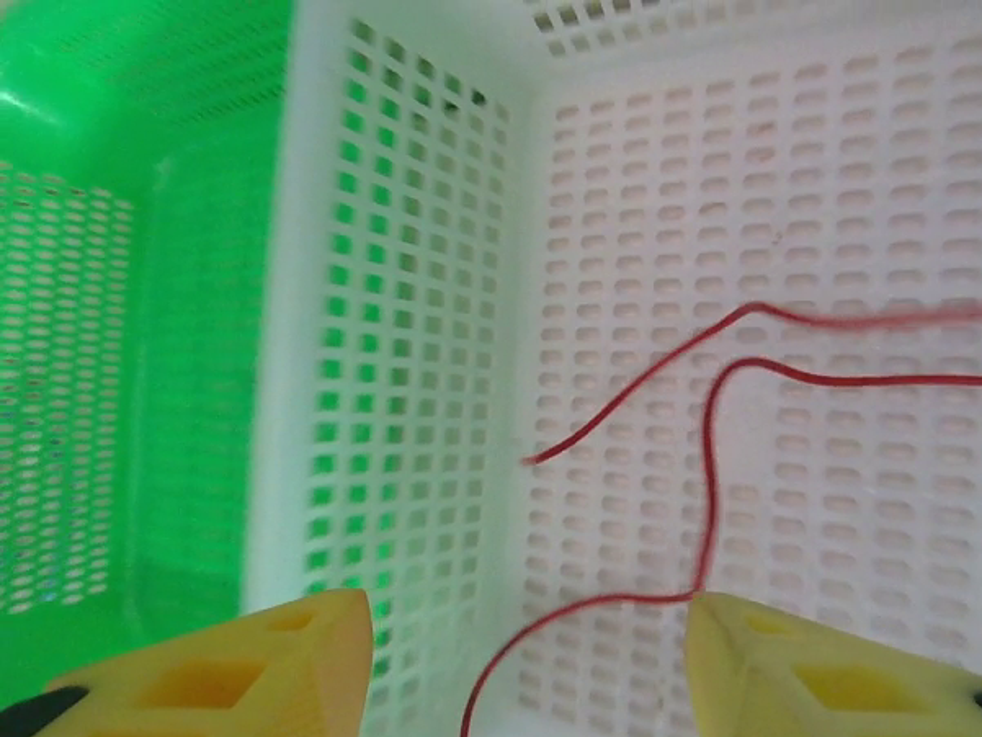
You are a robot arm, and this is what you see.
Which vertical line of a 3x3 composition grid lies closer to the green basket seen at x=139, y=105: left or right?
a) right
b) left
b
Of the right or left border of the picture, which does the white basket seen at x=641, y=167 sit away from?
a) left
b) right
a
